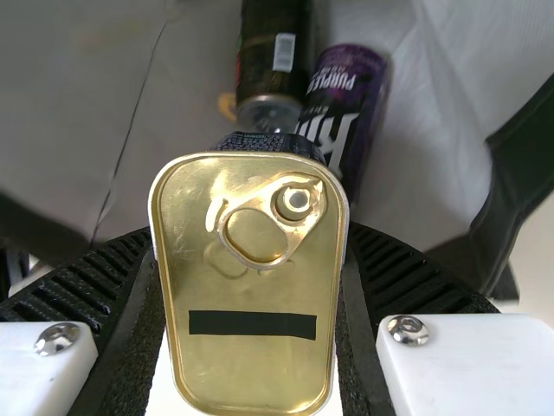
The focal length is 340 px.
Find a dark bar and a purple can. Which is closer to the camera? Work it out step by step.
Dark bar: at (204, 322), depth ≈ 10.2 cm
Purple can: at (344, 95), depth ≈ 23.7 cm
Compare the depths: 10.2 < 23.7
Answer: dark bar
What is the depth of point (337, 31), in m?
0.30
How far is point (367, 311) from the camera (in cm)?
7.6
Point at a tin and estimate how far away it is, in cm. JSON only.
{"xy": [248, 225], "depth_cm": 9.4}
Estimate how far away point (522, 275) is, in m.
0.22
